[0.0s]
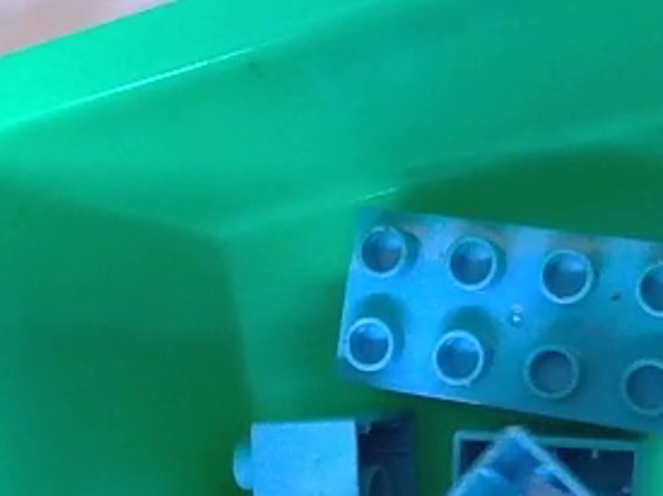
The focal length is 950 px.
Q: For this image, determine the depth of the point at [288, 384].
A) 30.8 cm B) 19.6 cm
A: B) 19.6 cm
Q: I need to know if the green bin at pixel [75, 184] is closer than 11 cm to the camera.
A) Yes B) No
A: B) No
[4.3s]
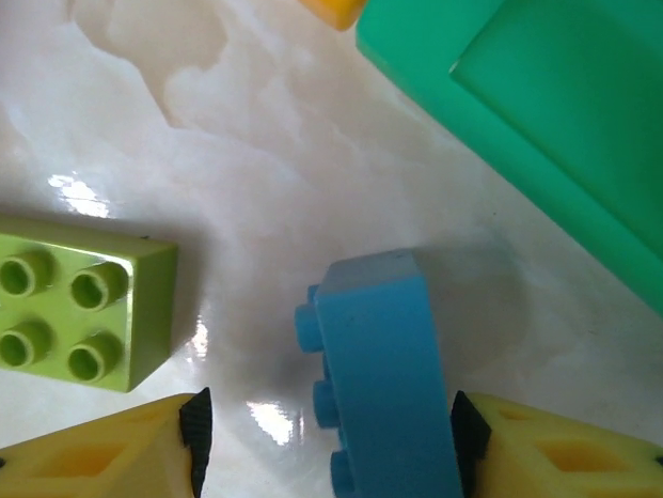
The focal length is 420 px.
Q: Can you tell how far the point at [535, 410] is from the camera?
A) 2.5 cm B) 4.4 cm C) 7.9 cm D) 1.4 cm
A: C) 7.9 cm
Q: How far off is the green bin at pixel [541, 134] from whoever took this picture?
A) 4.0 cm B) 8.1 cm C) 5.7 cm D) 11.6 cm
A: C) 5.7 cm
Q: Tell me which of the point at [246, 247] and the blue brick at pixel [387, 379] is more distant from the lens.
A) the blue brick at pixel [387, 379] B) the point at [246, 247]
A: B) the point at [246, 247]
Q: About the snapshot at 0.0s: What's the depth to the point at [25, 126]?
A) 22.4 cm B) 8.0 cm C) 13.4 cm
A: C) 13.4 cm
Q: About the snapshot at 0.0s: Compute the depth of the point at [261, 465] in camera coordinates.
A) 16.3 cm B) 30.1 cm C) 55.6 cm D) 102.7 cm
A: A) 16.3 cm
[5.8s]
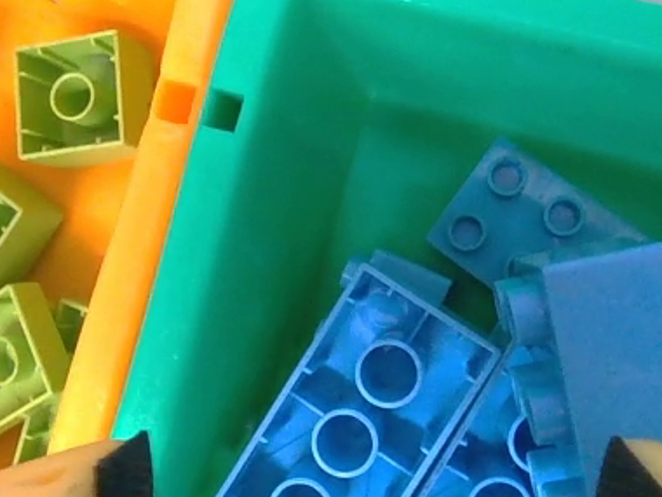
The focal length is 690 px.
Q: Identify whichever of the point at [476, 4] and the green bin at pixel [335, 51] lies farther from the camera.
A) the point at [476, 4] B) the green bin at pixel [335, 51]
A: B) the green bin at pixel [335, 51]
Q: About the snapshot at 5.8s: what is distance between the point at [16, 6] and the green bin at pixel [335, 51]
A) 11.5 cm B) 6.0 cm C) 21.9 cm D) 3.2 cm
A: A) 11.5 cm
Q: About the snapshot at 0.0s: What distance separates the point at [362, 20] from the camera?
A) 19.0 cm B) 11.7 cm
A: B) 11.7 cm
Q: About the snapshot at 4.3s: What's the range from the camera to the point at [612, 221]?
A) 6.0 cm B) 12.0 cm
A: A) 6.0 cm
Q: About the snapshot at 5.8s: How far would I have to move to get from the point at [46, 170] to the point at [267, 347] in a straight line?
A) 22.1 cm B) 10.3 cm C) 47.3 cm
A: B) 10.3 cm
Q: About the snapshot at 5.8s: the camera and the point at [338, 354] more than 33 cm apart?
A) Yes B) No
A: B) No
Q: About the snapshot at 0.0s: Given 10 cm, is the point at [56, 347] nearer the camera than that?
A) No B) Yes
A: A) No
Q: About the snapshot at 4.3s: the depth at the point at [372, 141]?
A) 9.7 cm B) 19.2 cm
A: A) 9.7 cm
